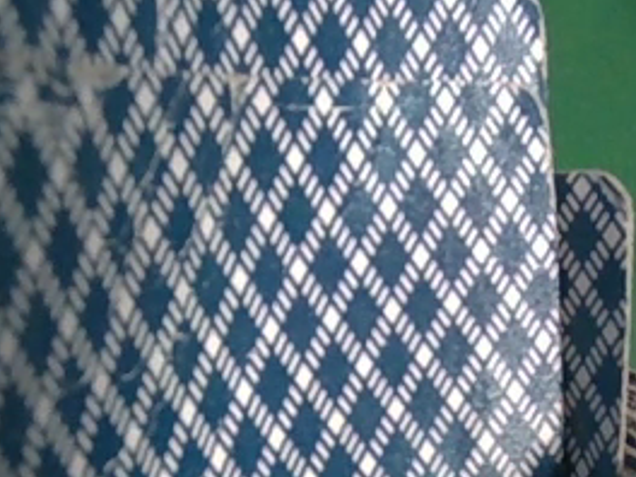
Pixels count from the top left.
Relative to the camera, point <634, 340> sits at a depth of twenty-one centimetres.
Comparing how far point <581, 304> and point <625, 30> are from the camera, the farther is point <625, 30>.
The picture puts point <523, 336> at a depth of six centimetres.
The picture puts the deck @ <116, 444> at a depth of five centimetres.
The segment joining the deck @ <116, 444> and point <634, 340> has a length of eighteen centimetres.
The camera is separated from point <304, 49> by five centimetres.
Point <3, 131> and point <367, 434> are three centimetres apart.
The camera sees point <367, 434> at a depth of six centimetres.
